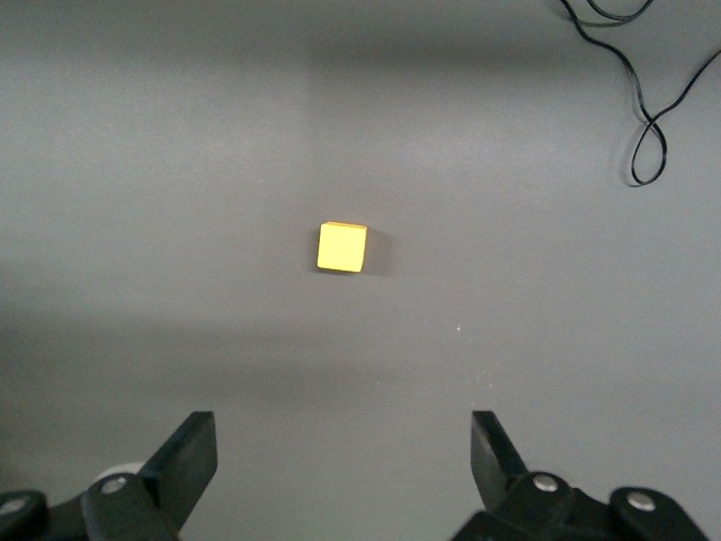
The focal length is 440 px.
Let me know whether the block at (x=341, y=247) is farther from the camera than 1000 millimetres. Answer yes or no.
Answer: no
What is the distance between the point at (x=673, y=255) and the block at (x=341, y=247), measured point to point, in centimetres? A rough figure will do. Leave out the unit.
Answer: 41
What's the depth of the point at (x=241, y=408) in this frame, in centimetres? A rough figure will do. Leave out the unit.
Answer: 58
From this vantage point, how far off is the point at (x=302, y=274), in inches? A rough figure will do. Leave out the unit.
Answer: 22
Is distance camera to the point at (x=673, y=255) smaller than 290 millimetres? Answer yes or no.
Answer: no
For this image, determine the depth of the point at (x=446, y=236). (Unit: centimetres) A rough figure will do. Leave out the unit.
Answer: 54
